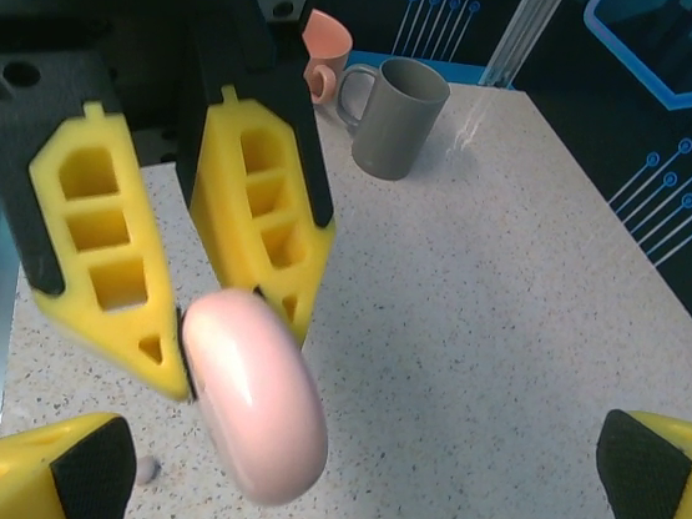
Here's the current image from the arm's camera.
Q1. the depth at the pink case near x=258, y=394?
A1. 92 mm

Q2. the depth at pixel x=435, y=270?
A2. 512 mm

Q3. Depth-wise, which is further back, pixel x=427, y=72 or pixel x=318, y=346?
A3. pixel x=427, y=72

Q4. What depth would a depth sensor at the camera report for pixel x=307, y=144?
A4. 121 mm

